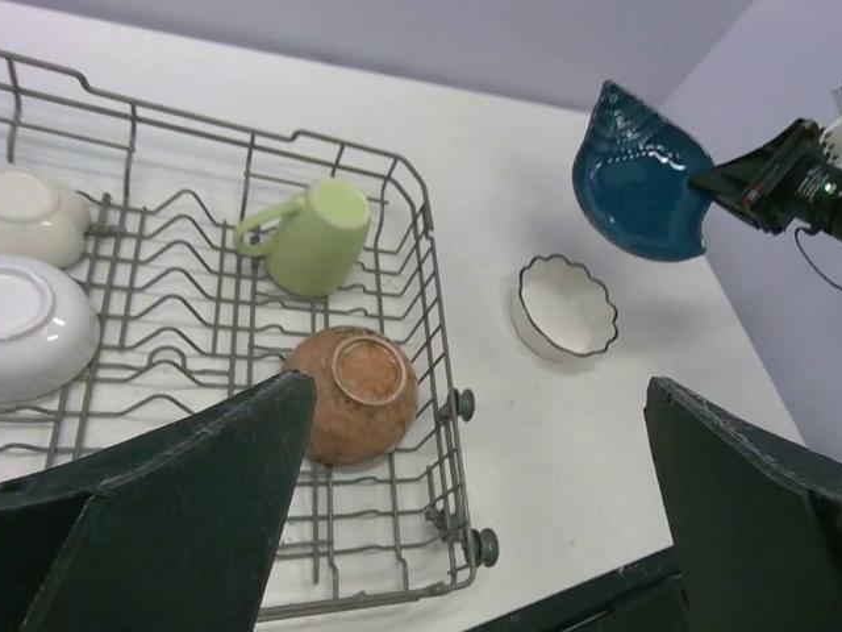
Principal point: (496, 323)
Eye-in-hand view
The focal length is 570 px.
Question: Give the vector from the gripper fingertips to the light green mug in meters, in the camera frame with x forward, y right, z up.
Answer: [0.366, -0.161, 0.084]

